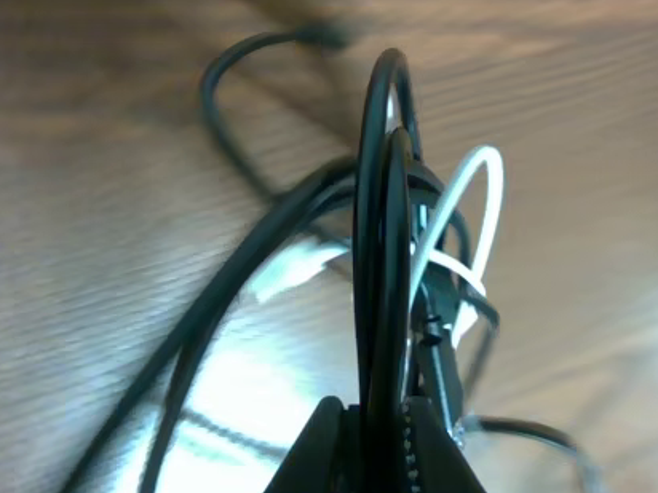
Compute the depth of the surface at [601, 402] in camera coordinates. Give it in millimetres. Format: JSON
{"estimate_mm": 284}
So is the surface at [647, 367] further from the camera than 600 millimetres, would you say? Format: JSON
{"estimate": false}
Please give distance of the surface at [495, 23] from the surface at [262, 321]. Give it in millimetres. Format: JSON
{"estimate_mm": 173}
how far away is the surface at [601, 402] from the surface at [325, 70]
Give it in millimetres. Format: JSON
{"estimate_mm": 237}
